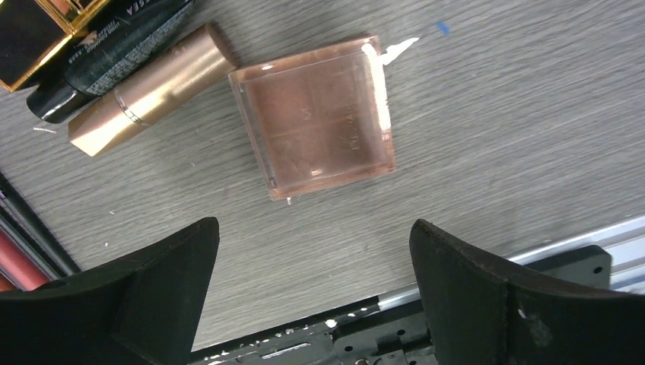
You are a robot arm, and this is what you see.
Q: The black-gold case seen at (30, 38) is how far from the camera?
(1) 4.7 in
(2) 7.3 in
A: (1) 4.7 in
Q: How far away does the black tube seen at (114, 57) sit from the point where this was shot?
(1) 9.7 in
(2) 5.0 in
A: (2) 5.0 in
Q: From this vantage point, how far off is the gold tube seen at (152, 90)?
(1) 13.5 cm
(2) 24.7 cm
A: (1) 13.5 cm
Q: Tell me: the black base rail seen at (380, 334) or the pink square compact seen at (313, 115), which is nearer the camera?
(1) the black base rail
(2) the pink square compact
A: (2) the pink square compact
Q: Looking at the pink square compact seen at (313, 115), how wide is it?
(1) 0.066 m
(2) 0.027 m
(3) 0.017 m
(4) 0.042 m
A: (1) 0.066 m
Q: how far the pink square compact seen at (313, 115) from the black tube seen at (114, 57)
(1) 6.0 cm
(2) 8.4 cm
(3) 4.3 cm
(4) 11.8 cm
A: (2) 8.4 cm
